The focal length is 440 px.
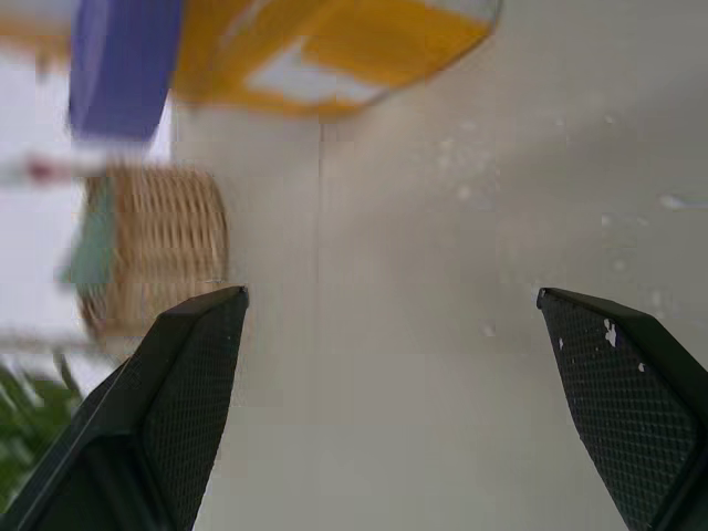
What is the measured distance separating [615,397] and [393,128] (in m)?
0.195

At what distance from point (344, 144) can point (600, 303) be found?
0.218 metres

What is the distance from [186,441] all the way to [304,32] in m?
0.141

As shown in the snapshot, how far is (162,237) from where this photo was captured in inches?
16.32

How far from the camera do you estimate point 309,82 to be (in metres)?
0.202

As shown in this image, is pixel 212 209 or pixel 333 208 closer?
pixel 333 208

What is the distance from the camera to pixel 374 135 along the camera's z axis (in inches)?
9.98

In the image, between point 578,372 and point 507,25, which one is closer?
point 578,372

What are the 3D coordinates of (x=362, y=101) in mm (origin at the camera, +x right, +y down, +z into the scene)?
(5, -93, 242)

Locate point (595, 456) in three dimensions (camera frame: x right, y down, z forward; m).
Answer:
(0.045, 0.035, 0.081)

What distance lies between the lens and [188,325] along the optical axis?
7.1cm

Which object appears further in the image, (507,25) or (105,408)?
(507,25)

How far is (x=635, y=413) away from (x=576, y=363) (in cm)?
1.9

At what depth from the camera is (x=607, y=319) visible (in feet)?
0.251

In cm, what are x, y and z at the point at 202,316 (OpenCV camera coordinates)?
(-2.6, 0.8, 7.5)

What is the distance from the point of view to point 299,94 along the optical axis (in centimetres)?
21.7

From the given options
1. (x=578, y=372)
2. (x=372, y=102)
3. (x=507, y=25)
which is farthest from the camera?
(x=372, y=102)

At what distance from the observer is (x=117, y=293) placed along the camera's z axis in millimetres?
383

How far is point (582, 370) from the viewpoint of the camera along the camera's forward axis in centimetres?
8.5

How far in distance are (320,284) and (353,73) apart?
5.88 inches

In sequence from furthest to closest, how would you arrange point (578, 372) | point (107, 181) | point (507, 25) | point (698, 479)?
point (107, 181)
point (507, 25)
point (578, 372)
point (698, 479)

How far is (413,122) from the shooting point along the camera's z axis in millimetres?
227

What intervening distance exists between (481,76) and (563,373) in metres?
0.145
